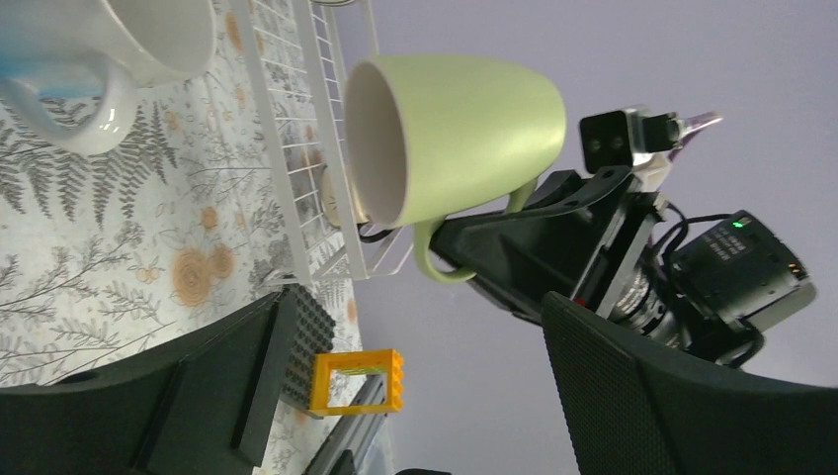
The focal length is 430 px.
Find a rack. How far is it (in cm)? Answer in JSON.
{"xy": [306, 56], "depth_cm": 35.2}
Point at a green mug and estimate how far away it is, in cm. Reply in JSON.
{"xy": [455, 118], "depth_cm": 18.2}
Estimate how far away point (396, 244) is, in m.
0.55
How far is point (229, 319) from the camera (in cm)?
11.2
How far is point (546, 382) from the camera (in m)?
0.76
